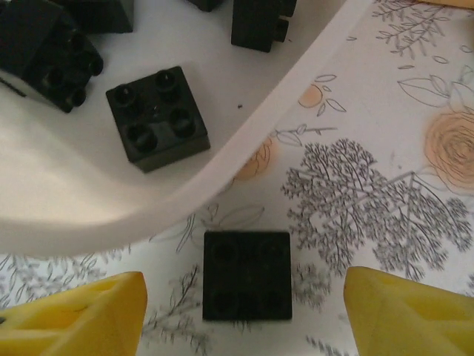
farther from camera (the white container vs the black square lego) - The black square lego.
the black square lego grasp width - 31 millimeters.
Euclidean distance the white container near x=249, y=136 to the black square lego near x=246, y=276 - 58 millimeters.
